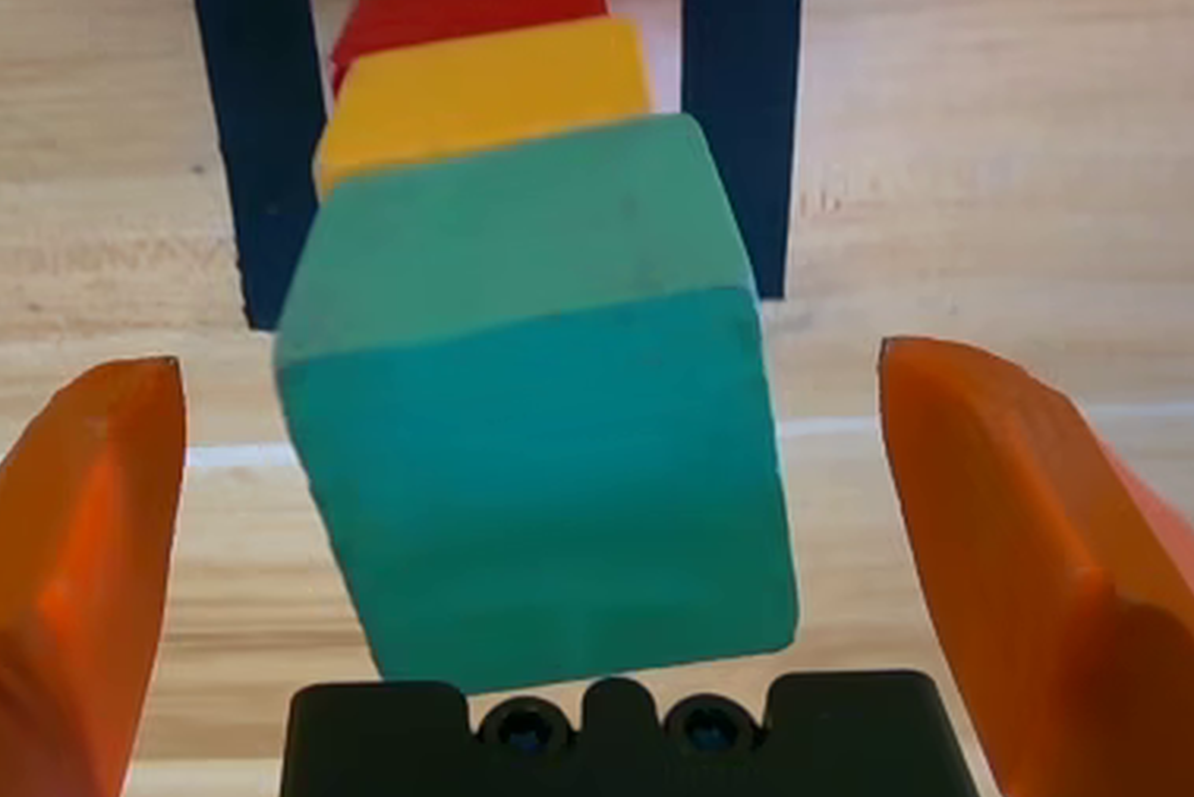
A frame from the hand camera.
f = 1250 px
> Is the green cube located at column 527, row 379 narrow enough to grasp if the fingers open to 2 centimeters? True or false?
false
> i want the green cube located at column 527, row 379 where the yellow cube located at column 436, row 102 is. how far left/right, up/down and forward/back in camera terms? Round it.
left 1 centimeter, up 3 centimeters, forward 5 centimeters
